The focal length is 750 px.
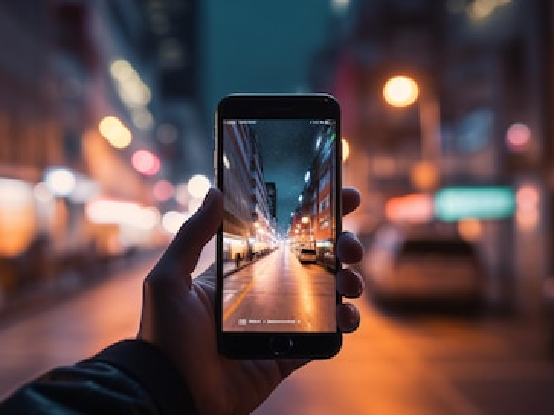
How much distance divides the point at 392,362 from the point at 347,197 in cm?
853

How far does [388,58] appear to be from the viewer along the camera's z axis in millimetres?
51806

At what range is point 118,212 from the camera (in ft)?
24.1

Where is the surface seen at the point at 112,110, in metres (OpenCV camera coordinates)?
(-10.97, -6.45, 49.45)

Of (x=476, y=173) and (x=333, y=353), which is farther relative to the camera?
(x=476, y=173)

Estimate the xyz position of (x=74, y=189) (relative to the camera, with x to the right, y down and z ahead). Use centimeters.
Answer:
(-259, -22, 947)

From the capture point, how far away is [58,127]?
34661 millimetres

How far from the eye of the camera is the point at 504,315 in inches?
701

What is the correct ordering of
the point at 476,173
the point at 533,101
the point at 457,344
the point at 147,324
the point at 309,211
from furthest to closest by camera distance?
the point at 476,173 → the point at 533,101 → the point at 457,344 → the point at 309,211 → the point at 147,324

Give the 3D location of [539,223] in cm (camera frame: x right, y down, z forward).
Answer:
(883, 54, 2522)

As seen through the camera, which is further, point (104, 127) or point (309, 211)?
point (104, 127)

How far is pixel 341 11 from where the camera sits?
7299cm

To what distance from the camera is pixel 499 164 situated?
2822 cm

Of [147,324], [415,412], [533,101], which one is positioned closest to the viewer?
[147,324]

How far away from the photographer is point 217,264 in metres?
2.51

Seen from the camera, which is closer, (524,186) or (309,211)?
(309,211)

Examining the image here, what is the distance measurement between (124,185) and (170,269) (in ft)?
32.8

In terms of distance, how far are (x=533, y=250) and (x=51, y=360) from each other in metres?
23.0

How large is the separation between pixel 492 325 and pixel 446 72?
2099 cm

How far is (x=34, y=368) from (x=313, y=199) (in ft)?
13.6

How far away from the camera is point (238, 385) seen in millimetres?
2525

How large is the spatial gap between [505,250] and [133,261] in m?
27.3

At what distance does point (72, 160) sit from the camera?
30.9 meters
